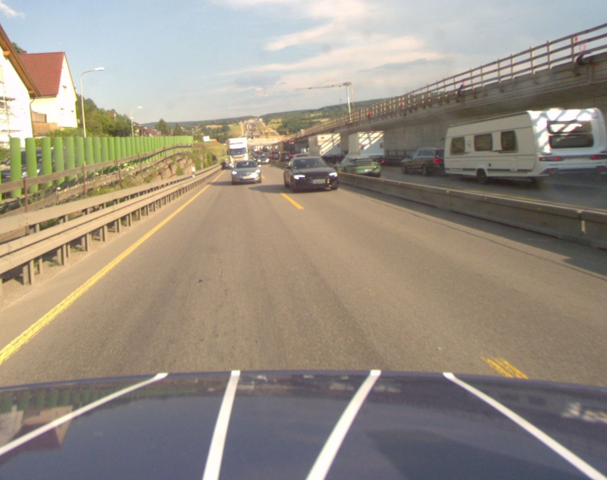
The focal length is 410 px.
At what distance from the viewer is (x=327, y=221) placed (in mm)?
10660

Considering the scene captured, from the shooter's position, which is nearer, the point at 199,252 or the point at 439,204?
the point at 199,252

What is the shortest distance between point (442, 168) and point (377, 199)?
8407 mm

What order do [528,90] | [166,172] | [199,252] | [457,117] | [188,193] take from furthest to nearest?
[457,117] > [528,90] > [188,193] > [166,172] > [199,252]

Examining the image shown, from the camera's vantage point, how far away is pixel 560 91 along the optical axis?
20621 millimetres

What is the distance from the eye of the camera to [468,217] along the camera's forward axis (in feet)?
32.5

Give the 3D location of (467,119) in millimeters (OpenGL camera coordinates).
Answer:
(11255, 8633, -30360)

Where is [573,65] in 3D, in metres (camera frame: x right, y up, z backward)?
(11.81, 7.91, -19.61)

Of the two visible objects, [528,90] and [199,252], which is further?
[528,90]

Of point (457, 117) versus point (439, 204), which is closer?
point (439, 204)

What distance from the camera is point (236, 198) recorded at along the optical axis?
1685 cm

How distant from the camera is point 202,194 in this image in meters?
19.8

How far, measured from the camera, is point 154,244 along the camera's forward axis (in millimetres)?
8205

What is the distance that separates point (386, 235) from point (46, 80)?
45.1 m

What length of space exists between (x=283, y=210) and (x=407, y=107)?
28.6 metres

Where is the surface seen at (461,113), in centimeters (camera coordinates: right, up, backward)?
(1065, 887, -2977)

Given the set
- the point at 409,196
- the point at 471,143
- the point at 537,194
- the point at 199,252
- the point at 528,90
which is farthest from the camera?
the point at 528,90

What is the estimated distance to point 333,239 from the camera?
27.6ft

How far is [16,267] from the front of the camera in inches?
181

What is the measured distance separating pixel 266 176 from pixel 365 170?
12.3 meters

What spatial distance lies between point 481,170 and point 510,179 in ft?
5.58

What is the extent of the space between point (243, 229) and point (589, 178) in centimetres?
1179

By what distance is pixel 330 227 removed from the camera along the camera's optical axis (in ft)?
31.6
